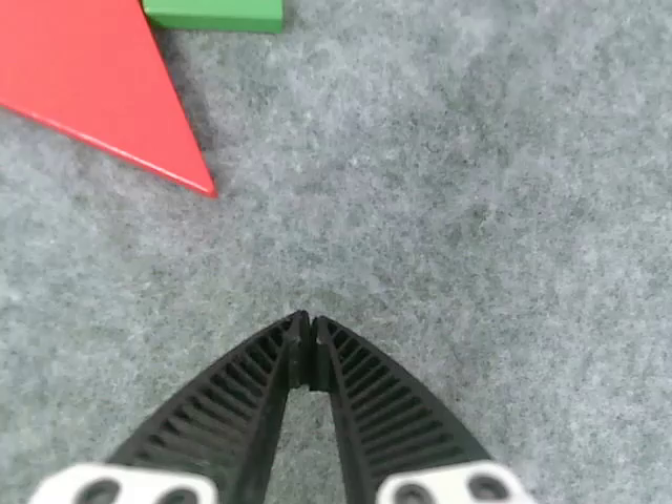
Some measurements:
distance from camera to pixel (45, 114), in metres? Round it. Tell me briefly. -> Pixel (45, 114) is at a depth of 0.11 metres.
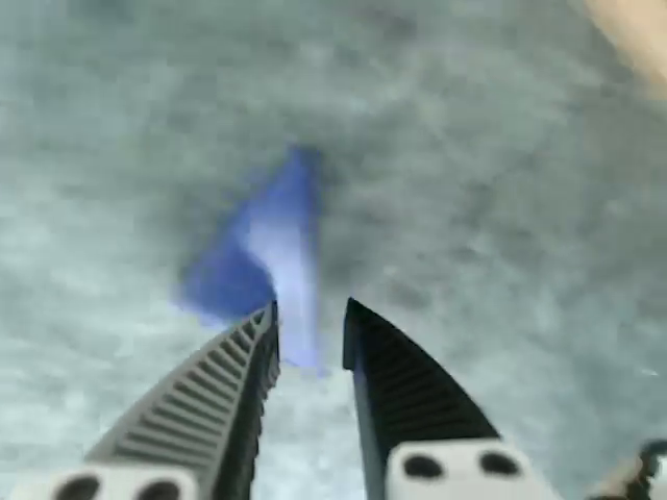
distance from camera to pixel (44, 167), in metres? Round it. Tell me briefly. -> Pixel (44, 167) is at a depth of 0.10 metres.
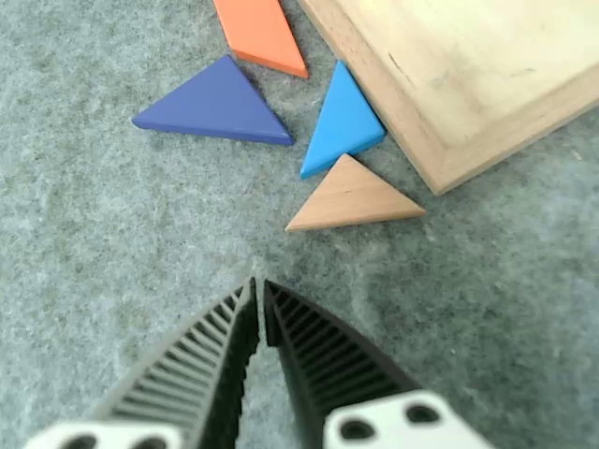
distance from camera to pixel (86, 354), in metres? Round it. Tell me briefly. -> Pixel (86, 354) is at a depth of 0.16 metres.
